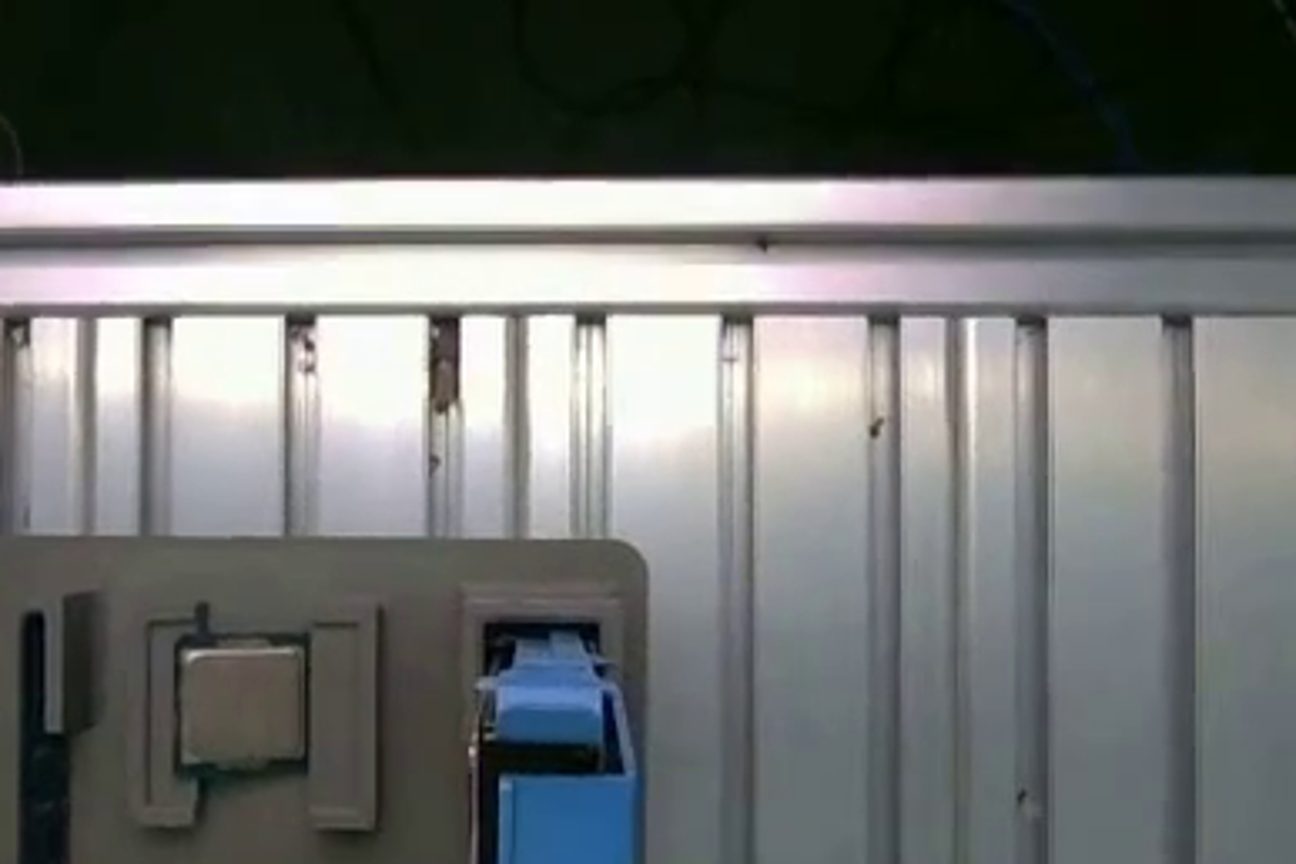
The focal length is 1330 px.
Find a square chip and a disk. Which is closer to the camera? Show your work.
Square chip: pixel (242, 708), depth: about 34.7 cm
Disk: pixel (557, 812), depth: about 20.3 cm
Comparison: 20.3 < 34.7
Answer: disk
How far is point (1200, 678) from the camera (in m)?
0.359
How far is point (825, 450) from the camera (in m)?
0.363
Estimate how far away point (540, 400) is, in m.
0.365
